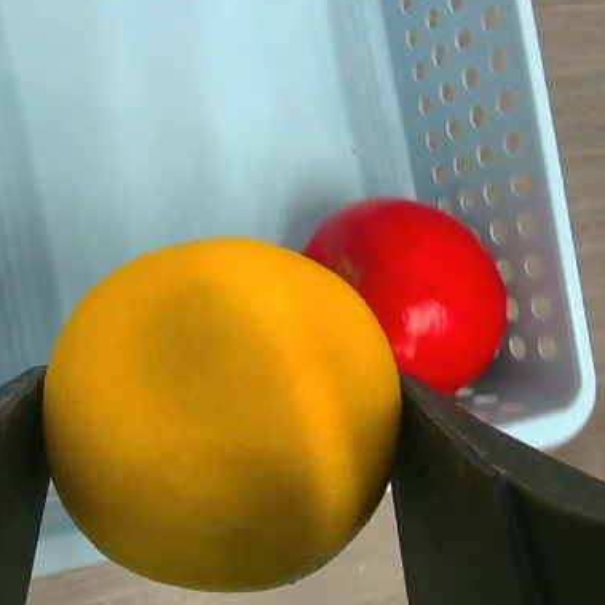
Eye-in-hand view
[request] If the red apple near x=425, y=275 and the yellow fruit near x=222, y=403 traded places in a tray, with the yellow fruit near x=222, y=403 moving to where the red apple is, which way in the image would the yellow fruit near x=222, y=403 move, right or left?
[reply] right
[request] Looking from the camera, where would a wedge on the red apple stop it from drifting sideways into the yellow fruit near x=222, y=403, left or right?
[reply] left
